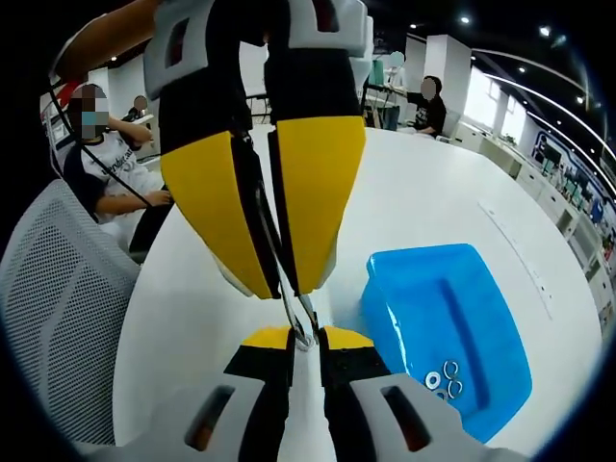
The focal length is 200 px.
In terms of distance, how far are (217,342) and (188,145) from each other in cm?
15.2

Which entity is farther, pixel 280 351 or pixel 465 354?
pixel 465 354

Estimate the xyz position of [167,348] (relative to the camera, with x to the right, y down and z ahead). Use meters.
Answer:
(-0.121, 0.097, 0.122)

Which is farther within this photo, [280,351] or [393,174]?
[393,174]

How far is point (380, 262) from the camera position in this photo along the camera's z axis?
143 millimetres

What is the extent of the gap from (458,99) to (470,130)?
1316 mm

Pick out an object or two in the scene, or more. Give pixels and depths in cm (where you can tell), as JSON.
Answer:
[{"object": "container", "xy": [481, 289], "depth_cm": 13.4}, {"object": "tweezers", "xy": [308, 303]}]

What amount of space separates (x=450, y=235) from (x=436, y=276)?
109 millimetres

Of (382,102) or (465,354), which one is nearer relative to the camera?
(465,354)

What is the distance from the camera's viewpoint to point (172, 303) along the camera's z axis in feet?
0.507

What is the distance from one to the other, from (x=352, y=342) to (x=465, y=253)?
0.152m

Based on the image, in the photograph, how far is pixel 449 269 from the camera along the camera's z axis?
170 millimetres

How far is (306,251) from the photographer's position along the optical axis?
0.053 m

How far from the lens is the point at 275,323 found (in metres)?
0.154

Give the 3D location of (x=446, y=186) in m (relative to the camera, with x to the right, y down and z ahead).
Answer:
(0.288, -0.105, 0.354)

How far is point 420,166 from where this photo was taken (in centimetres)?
40.9

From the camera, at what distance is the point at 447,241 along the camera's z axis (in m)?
0.234

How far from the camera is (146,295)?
0.508 ft
